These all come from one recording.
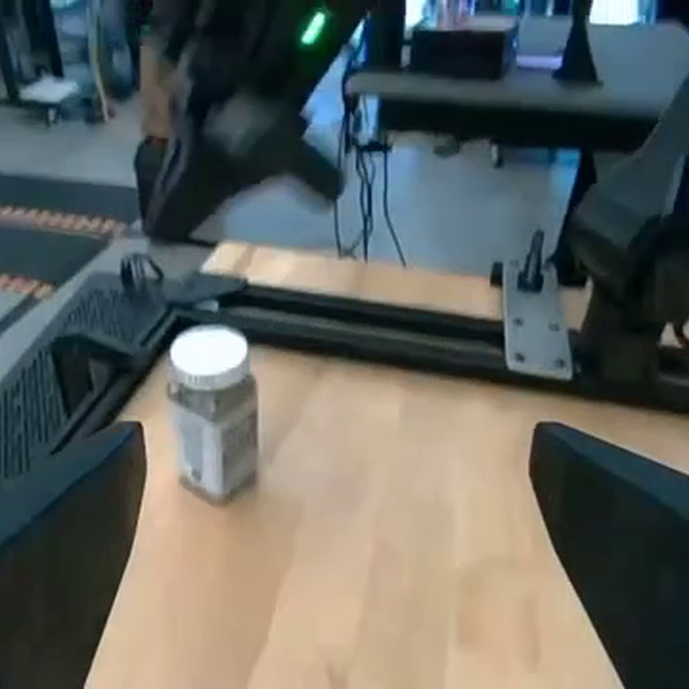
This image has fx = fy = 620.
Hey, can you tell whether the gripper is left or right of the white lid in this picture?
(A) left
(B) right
B

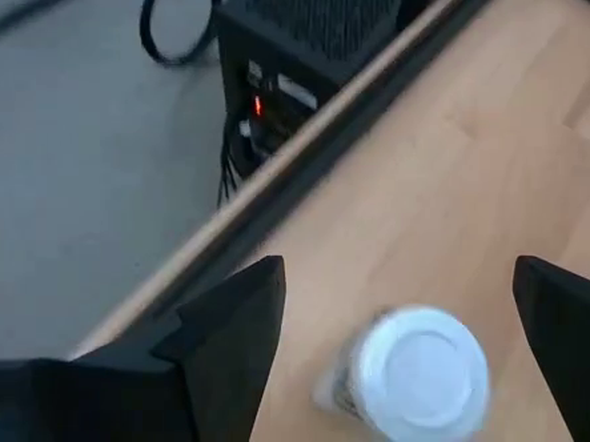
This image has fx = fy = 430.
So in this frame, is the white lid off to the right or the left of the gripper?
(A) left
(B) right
B

